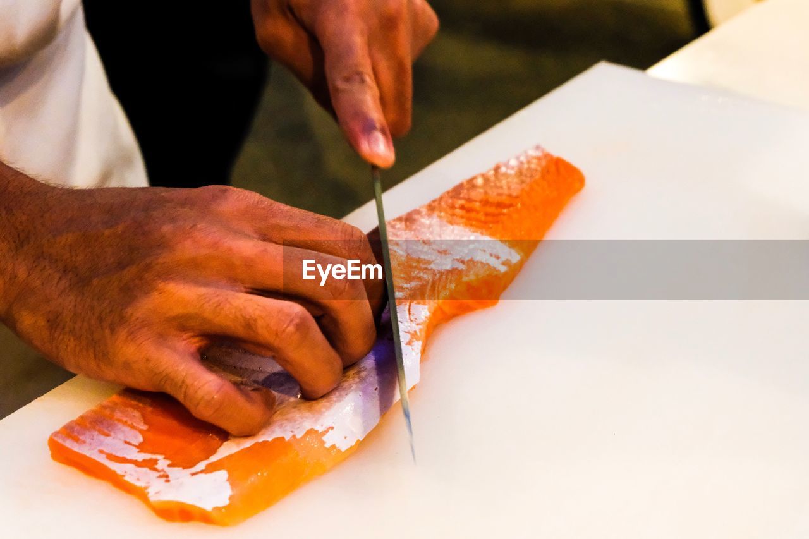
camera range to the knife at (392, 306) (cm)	53
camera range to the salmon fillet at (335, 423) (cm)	54
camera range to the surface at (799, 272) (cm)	63
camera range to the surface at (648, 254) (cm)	65
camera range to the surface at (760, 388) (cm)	57
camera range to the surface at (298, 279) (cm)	52
